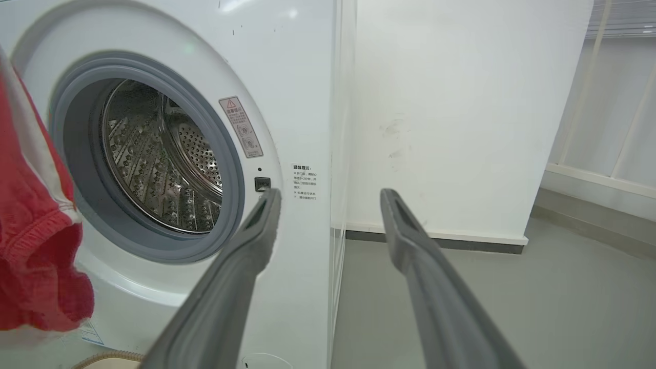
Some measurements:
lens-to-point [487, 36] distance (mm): 728
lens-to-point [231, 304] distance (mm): 66
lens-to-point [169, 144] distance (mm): 762
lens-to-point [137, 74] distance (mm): 320
